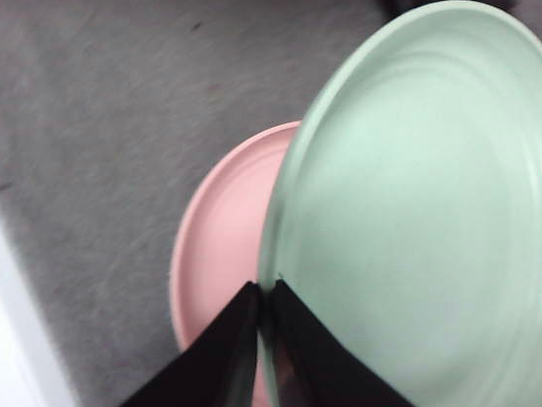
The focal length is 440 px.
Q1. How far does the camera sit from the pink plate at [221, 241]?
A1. ~28 cm

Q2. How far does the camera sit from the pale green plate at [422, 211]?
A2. ~17 cm

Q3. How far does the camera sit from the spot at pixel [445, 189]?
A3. ~17 cm

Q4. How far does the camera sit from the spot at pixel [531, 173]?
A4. ~20 cm

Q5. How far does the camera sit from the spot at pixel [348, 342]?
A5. ~16 cm

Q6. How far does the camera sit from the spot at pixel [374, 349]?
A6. ~16 cm

